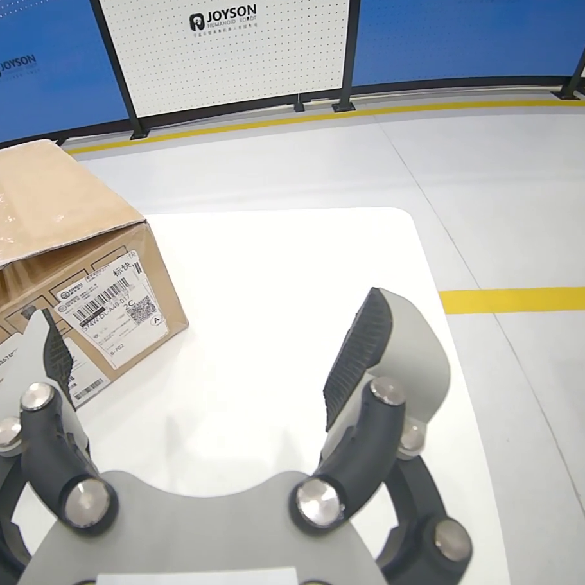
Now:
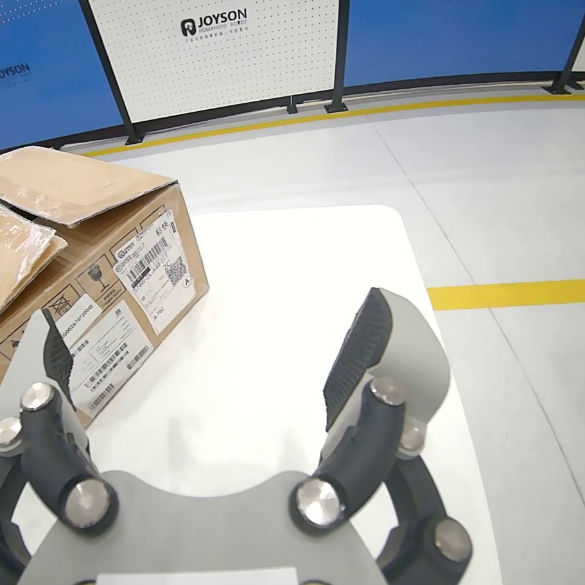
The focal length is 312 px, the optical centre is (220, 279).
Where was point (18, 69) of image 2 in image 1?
[24, 61]
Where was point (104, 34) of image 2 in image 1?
[112, 27]
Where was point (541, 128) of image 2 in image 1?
[549, 133]
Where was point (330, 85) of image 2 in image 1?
[338, 84]
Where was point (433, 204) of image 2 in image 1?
[439, 207]
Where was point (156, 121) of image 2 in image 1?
[162, 116]
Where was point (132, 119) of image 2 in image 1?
[138, 113]
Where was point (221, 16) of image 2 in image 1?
[230, 11]
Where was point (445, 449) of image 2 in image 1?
[458, 456]
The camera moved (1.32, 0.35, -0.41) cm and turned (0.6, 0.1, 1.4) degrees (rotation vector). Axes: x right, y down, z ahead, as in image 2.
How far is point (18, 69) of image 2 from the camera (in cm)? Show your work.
Match in image 1: (24, 61)
Lens distortion: too large to triangulate
Depth ~ 200.5 cm
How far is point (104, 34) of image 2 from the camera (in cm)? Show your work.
Match in image 1: (112, 27)
Lens distortion: too large to triangulate
Depth ~ 186.9 cm
